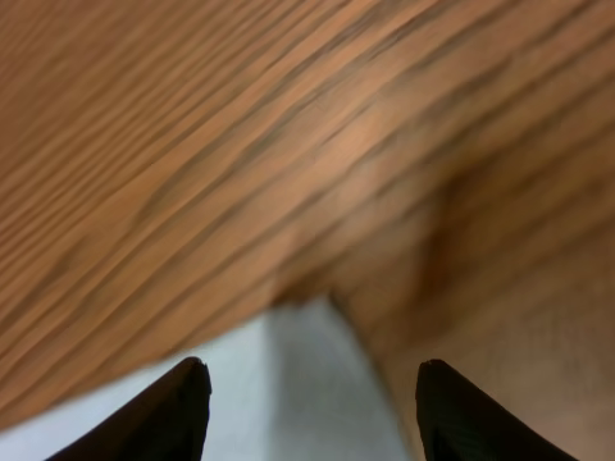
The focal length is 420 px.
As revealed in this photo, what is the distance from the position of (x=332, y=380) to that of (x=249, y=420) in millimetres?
34

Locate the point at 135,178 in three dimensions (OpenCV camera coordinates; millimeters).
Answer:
(-56, -17, 135)

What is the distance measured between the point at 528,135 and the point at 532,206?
0.061ft

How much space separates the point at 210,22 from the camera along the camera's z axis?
12.1 cm

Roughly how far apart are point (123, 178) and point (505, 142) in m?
0.115

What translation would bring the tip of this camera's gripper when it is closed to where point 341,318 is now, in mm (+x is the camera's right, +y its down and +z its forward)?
(9, -8, 30)

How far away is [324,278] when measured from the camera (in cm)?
12.5

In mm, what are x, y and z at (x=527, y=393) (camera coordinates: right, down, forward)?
(62, 46, 115)

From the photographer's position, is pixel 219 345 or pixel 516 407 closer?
pixel 516 407

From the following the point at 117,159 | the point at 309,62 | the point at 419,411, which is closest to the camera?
the point at 419,411

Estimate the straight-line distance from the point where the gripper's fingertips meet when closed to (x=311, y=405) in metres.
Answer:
0.043

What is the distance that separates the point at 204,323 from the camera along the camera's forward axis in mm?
137

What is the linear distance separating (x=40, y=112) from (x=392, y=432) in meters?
0.156

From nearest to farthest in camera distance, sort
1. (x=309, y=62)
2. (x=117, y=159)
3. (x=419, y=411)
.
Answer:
(x=419, y=411) < (x=309, y=62) < (x=117, y=159)

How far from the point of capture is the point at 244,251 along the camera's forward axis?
0.425 ft

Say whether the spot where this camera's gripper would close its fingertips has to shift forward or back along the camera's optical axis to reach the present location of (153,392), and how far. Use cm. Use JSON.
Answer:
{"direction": "back", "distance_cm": 2.0}

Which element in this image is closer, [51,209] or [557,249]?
[557,249]

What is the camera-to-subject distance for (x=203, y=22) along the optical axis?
0.398 ft

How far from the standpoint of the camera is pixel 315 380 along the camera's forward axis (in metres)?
0.131

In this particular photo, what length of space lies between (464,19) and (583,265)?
0.070 meters

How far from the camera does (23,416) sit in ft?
0.540

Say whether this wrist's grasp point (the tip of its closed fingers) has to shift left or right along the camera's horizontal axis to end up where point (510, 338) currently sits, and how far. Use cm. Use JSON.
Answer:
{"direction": "right", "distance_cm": 5.5}

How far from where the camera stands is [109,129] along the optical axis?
0.135m

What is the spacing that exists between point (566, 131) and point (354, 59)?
0.057m

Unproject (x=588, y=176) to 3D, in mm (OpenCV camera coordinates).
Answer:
(71, -14, 103)

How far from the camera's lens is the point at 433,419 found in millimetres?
83

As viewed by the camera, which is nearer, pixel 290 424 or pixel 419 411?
pixel 419 411
